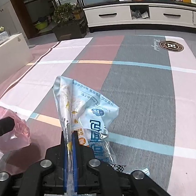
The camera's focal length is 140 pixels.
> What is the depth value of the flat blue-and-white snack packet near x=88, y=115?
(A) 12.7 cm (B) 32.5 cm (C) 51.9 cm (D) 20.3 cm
A
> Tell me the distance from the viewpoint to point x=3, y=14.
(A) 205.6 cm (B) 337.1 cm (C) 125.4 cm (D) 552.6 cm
A
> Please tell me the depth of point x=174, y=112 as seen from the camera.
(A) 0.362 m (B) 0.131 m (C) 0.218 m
C
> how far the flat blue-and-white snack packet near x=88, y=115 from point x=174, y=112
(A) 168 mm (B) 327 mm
A
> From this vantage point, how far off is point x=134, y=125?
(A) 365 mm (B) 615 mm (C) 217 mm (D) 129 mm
C
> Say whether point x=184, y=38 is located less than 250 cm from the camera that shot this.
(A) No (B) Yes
B
